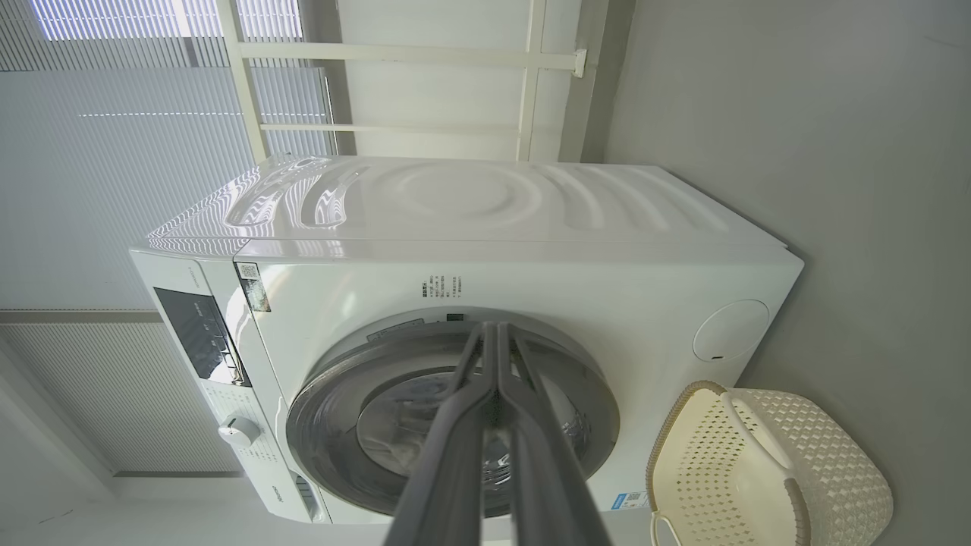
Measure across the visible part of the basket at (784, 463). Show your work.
Real size ≈ 26.9 cm
Endpoints: (648, 463), (872, 463)
Apparent size = 872 - 648 = 224 px
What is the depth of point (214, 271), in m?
0.385
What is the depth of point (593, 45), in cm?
96.1
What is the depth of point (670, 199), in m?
0.578
